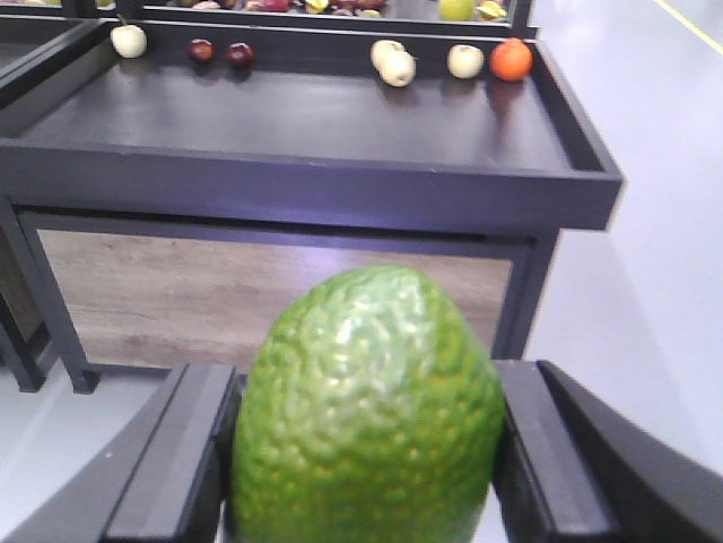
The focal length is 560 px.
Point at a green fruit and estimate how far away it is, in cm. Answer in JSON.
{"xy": [369, 417], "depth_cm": 8.9}
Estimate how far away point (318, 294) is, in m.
0.111
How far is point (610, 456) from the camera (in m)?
0.076
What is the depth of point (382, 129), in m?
1.162
